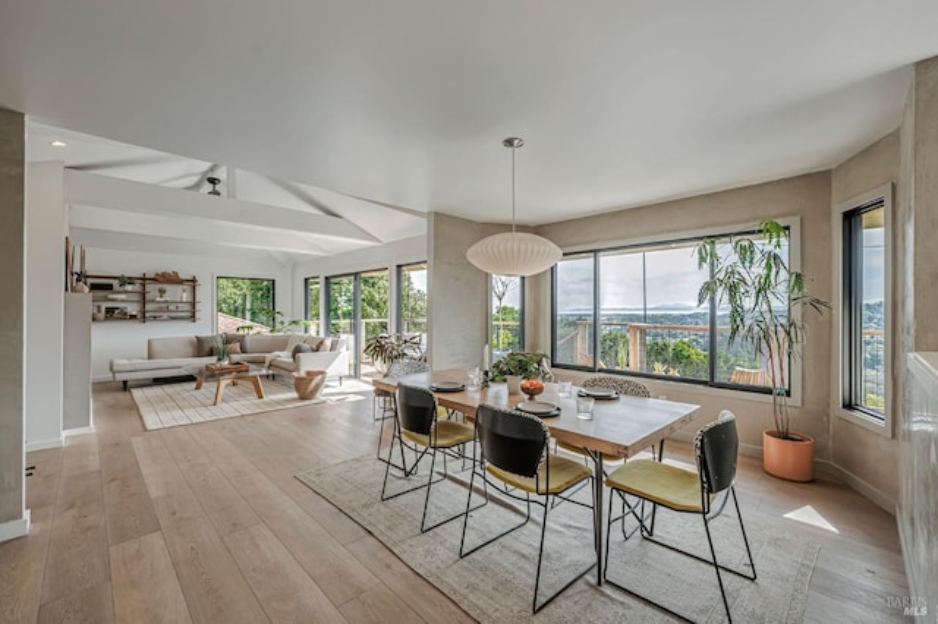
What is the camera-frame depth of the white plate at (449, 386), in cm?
301.0
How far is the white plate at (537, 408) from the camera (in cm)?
242.0
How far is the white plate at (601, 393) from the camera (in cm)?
277.3
